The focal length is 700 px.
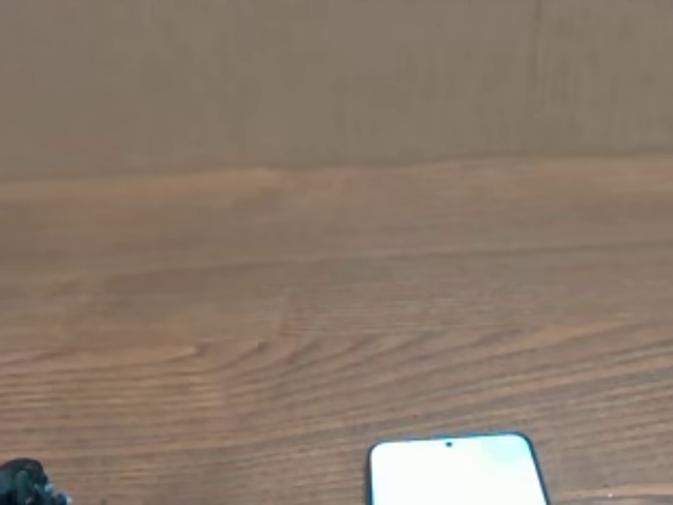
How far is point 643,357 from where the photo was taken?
14.67 inches

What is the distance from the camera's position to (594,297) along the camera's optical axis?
0.427 m

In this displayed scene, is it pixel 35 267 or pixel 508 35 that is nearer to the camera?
pixel 35 267

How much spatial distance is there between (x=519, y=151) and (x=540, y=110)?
41 mm

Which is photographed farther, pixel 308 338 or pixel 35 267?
pixel 35 267

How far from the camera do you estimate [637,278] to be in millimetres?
441

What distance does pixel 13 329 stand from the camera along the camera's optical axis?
0.441 m

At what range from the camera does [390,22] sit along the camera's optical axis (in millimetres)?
575

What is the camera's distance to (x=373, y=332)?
412 millimetres

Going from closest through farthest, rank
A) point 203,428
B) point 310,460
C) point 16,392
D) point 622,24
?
point 310,460
point 203,428
point 16,392
point 622,24

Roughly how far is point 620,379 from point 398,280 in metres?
0.156

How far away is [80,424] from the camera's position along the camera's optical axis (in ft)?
1.189

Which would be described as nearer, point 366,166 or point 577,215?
point 577,215

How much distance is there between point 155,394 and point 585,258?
0.289 metres

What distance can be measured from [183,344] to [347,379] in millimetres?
102

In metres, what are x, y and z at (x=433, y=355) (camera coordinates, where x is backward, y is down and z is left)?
(-0.388, 0.058, -0.055)

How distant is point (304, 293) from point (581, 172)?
0.936 ft

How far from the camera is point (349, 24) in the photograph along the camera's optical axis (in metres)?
0.577

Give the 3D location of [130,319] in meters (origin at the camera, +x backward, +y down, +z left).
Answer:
(-0.441, 0.041, 0.125)

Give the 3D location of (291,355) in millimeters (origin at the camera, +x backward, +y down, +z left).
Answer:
(-398, 58, 24)

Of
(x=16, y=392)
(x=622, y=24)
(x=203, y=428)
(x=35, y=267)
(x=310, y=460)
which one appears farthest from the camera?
(x=622, y=24)

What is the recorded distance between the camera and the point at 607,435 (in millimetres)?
326

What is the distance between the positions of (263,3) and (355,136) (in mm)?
135
